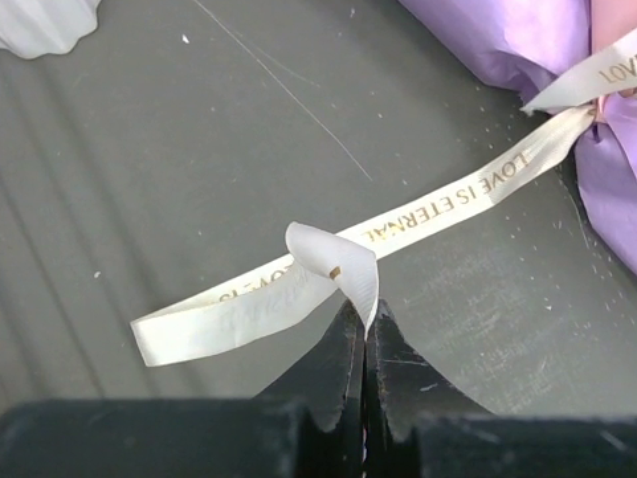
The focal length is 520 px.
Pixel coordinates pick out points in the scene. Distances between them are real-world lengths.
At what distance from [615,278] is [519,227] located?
0.07 metres

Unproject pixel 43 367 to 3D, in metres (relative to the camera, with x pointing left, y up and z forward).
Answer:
(0.155, -0.073, 0.304)

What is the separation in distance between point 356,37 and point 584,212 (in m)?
0.20

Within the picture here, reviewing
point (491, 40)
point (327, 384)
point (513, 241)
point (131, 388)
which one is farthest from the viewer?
point (513, 241)

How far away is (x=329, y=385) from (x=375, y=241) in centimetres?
24.4

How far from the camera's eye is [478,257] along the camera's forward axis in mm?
329

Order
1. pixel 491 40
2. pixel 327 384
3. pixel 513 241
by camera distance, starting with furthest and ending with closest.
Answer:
pixel 513 241 > pixel 491 40 > pixel 327 384

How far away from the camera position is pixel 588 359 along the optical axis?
0.32 meters

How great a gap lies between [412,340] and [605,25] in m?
0.21

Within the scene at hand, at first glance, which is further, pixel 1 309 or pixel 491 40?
pixel 1 309

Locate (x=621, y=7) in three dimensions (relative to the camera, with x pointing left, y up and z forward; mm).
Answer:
(-151, 116, 245)

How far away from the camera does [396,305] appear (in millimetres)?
320

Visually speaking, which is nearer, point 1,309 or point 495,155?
point 1,309

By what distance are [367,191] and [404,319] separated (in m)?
0.09

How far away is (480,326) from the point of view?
1.052 feet

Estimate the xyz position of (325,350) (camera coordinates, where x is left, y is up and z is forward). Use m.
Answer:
(-0.001, -0.022, 0.103)

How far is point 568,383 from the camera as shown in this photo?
31.6 centimetres

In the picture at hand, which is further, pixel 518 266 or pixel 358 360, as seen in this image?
pixel 518 266

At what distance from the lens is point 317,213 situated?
0.33m

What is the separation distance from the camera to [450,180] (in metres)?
0.34

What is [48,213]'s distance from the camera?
320 millimetres

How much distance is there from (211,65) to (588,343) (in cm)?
30.5

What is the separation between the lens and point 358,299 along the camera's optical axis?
5.01 inches
